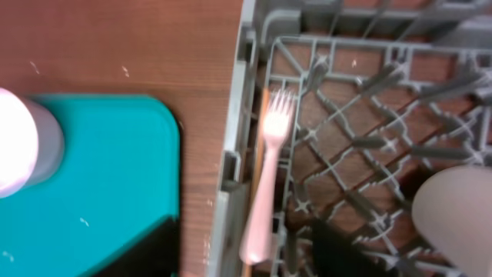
- What's the along-axis gap between the gripper tips and the grey rack at 451,25? [cm] Leave out the unit.
= 14.7
- Is the gripper pointing at the fork at 257,235 tightly enough, meaning within 4.9 cm?
= No
- How far must the fingertips go to be at the teal serving tray at 78,218? [cm] Leave out the unit.
= 31.8
- Should the end effector go left or right so it's aligned with the grey rack at 451,25?
= right
- What advance is still needed to bring the fingertips level with the fork at 257,235? [cm] Leave out the unit.
= 10.4
